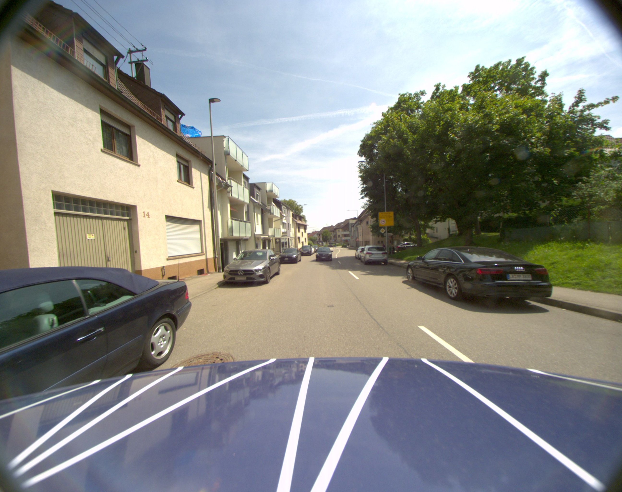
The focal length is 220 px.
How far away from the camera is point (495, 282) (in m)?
4.95

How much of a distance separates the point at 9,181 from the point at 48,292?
17.2 feet

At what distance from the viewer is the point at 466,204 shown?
17137 millimetres

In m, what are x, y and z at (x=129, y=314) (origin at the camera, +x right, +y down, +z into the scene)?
(-2.16, 0.77, 2.59)

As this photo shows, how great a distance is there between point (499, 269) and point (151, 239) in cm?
1128

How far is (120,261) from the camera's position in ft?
24.4

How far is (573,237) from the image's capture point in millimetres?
8682

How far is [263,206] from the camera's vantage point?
23277mm

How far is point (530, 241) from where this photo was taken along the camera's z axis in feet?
35.7

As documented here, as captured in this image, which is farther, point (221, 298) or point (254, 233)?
point (254, 233)

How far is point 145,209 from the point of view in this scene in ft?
27.3

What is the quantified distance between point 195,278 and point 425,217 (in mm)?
27781

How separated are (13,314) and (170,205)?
30.4 ft

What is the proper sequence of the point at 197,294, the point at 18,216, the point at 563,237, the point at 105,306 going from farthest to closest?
the point at 563,237
the point at 197,294
the point at 18,216
the point at 105,306

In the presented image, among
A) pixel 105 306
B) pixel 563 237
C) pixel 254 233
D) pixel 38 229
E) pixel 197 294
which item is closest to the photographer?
pixel 105 306

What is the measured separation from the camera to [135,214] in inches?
310

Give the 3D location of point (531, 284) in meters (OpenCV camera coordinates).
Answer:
(4.87, 0.79, 4.86)

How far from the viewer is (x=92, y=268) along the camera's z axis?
6.51m

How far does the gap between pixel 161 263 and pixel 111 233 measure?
218 centimetres

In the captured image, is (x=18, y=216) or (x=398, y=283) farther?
(x=398, y=283)

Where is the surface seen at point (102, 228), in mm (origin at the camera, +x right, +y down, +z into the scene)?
(-6614, -629, 6894)

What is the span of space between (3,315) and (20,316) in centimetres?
19

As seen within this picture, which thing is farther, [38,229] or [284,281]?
[284,281]
